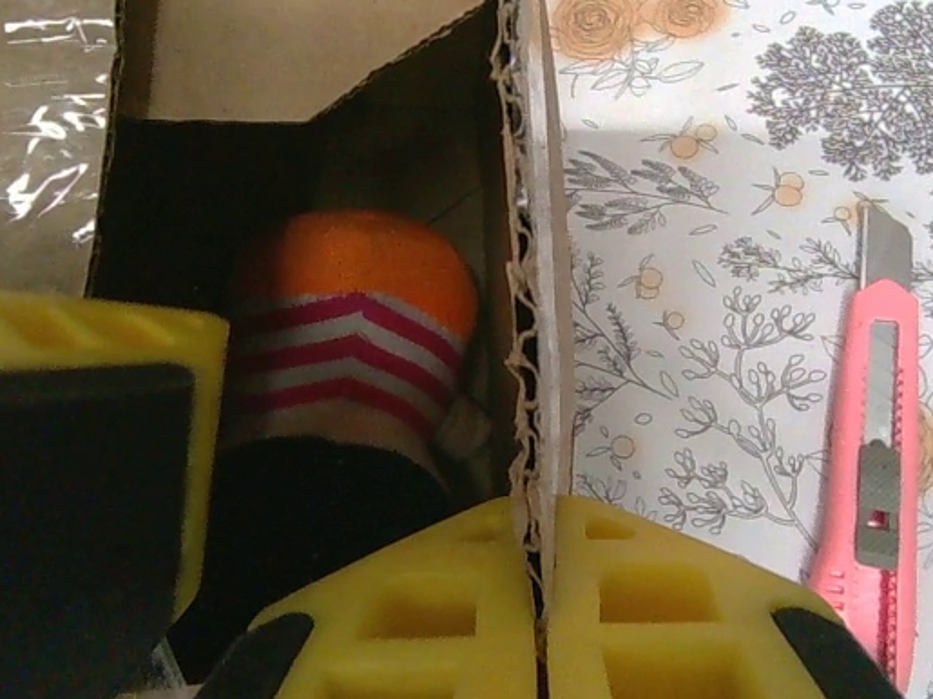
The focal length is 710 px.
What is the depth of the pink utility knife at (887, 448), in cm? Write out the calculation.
Actual size: about 2.9 cm
Edge pixels: (832, 448), (917, 449)
Size in the image = sqrt((917 - 832)^2 + (449 - 448)^2) = 85 px
Distance from the camera = focal length * actual size / size in the image = 710 * 2.9 / 85 = 24.2 cm
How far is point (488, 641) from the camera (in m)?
0.061
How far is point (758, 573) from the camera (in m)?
0.072
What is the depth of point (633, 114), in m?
0.317
